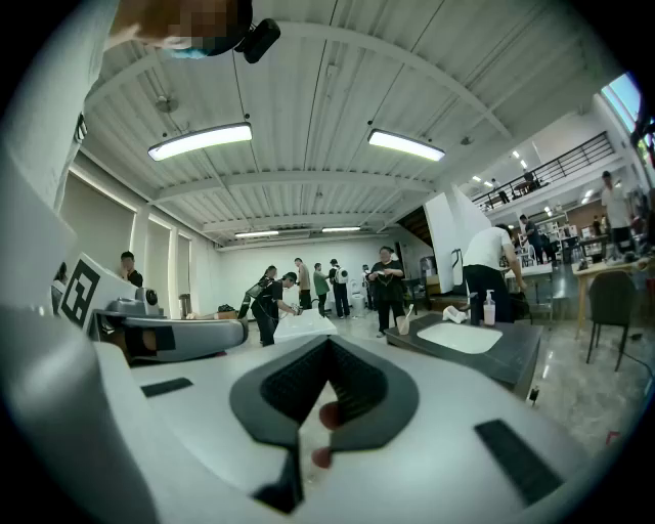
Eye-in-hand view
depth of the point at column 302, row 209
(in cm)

341.1 cm

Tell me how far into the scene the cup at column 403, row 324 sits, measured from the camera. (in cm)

78.2 cm

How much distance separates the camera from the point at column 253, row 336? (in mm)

2975 mm

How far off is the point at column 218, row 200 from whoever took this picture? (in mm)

2439 mm

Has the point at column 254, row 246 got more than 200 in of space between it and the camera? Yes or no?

no

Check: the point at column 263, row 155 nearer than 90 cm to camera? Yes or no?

no

